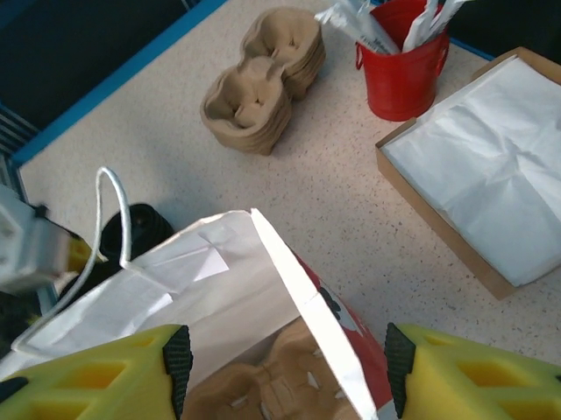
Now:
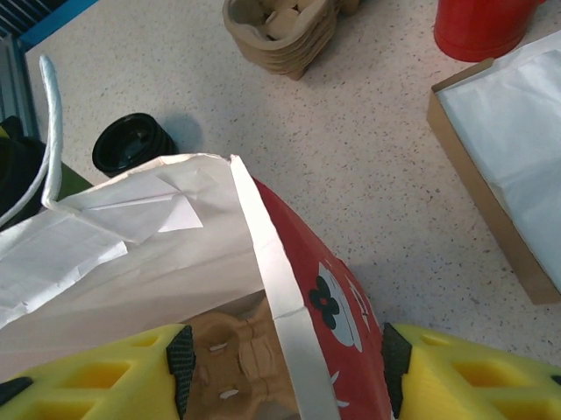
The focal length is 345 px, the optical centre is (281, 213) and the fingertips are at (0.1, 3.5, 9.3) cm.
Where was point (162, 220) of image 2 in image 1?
[197, 269]
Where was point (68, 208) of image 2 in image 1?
[136, 267]
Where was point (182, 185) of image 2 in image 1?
[213, 239]
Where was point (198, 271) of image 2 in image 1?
[220, 318]
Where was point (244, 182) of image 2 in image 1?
[263, 226]
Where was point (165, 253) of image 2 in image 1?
[196, 301]
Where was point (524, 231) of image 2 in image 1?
[471, 240]
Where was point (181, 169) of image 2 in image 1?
[213, 226]
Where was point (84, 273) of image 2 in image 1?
[137, 326]
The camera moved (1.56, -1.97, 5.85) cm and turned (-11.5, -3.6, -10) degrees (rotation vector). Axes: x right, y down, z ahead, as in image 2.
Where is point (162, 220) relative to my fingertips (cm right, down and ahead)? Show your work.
In image 1: (197, 269)
Lens distortion: small
With the camera's turn undone = (197, 269) rotated by (11.5, 3.6, 10) degrees = (218, 186)
Parallax in x = 218 - 162 = 56 px
Pixels from centre = 218 - 281 = -63 px
Depth = (focal length · move right - pixels from centre · move ahead) / parallax = (345 · 1.56 - (-63) · 5.85) / 56 = (538.2 - (-368.55)) / 56 = 906.75 / 56 = 16.2 cm
Right of the camera = (x - centre x) · depth / focal length = (162 - 281) · 16.2 / 345 = -5.6 cm
Down from the camera = (y - centre y) · depth / focal length = (220 - 213) · 16.2 / 345 = 0.3 cm
From the fingertips = (right, down, depth) - fingertips = (-5.6, 0.3, 16.2) - (0.1, 3.5, 9.3) = (-5.7, -3.2, 6.9) cm
Between the fingers? no
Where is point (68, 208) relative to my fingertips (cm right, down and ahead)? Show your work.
In image 1: (136, 267)
Lens distortion: small
With the camera's turn undone = (136, 267) rotated by (11.5, 3.6, 10) degrees = (160, 174)
Parallax in x = 160 - 68 = 92 px
Pixels from centre = 160 - 281 = -121 px
Depth = (focal length · move right - pixels from centre · move ahead) / parallax = (345 · 1.56 - (-121) · 5.85) / 92 = (538.2 - (-707.85)) / 92 = 1246.05 / 92 = 13.5 cm
Right of the camera = (x - centre x) · depth / focal length = (68 - 281) · 13.5 / 345 = -8.3 cm
Down from the camera = (y - centre y) · depth / focal length = (208 - 213) · 13.5 / 345 = -0.2 cm
From the fingertips = (right, down, depth) - fingertips = (-8.3, -0.2, 13.5) - (0.1, 3.5, 9.3) = (-8.4, -3.7, 4.2) cm
Between the fingers? no
